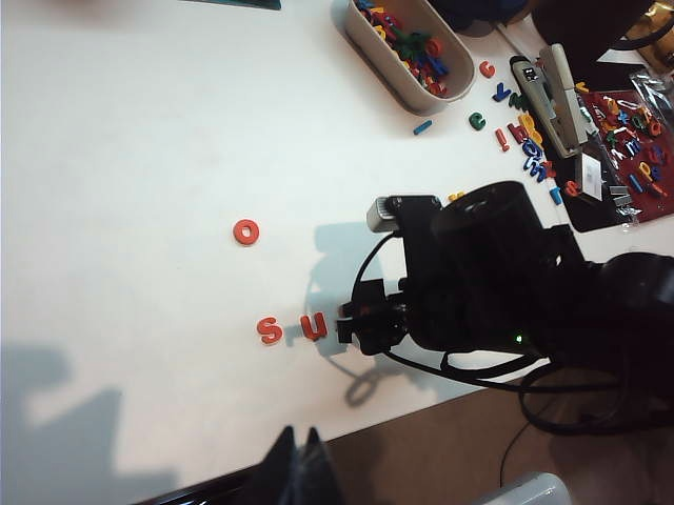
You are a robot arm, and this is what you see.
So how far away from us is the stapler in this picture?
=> 709 millimeters.
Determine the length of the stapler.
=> 139 millimeters.
